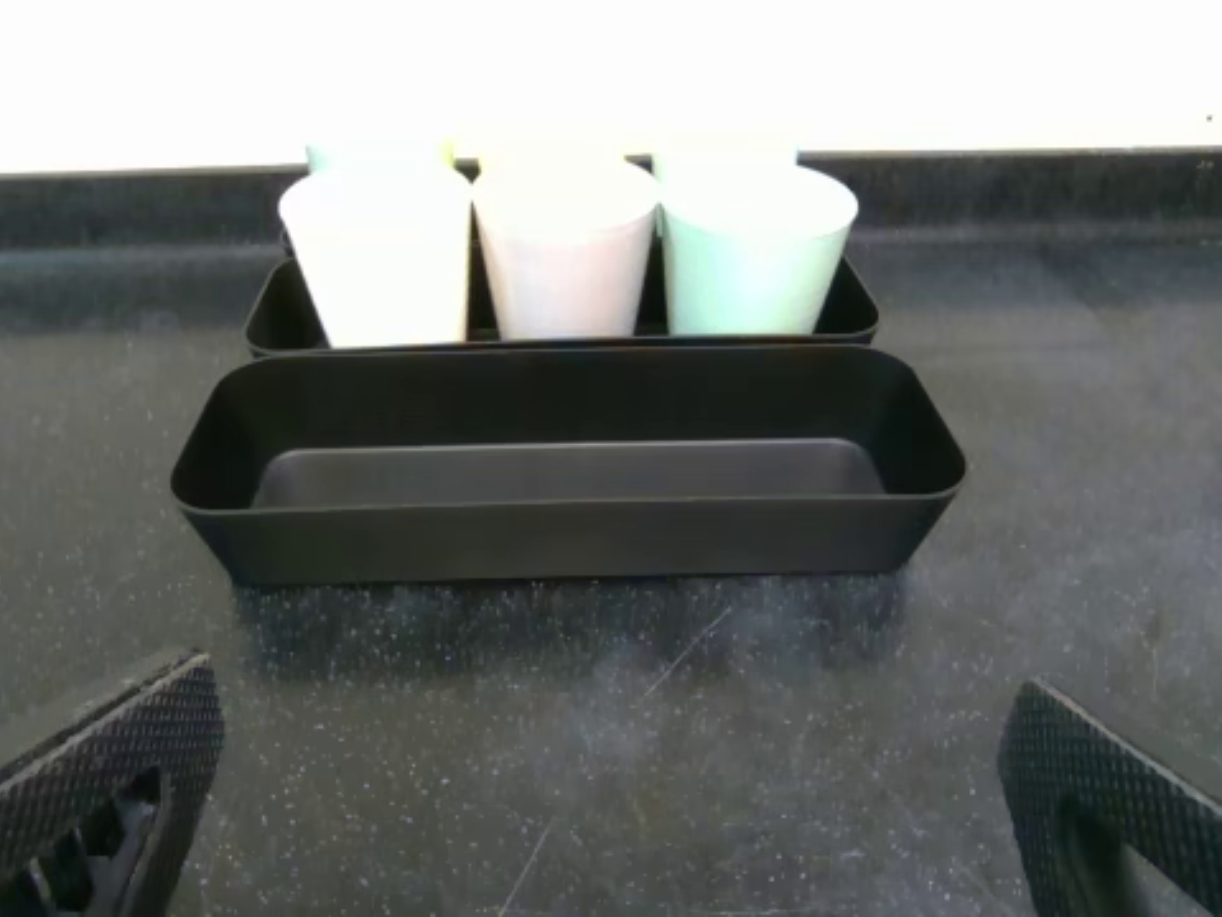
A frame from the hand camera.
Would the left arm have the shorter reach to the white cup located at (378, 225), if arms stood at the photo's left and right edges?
yes

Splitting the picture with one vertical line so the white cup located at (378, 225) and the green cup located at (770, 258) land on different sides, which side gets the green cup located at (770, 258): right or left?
right

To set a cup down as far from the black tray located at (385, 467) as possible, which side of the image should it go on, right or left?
right

